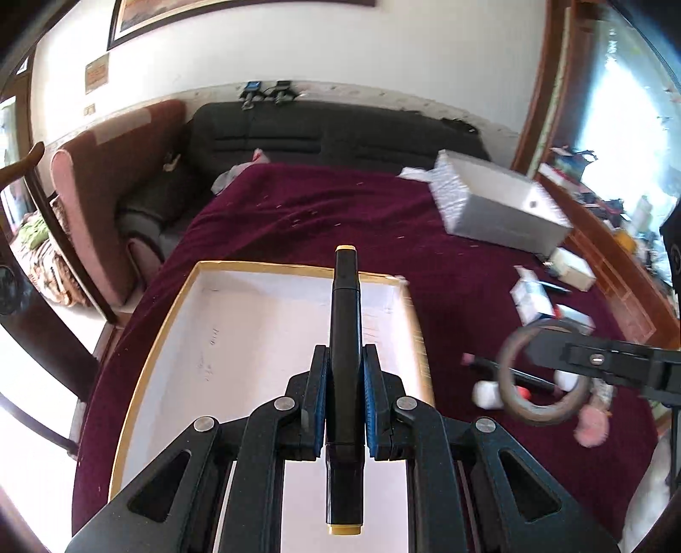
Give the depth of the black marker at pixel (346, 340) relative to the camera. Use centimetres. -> ~10.9 cm.
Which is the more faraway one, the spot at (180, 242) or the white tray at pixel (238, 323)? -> The spot at (180, 242).
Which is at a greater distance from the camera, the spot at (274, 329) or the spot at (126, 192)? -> The spot at (126, 192).
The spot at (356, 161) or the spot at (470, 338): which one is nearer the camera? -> The spot at (470, 338).
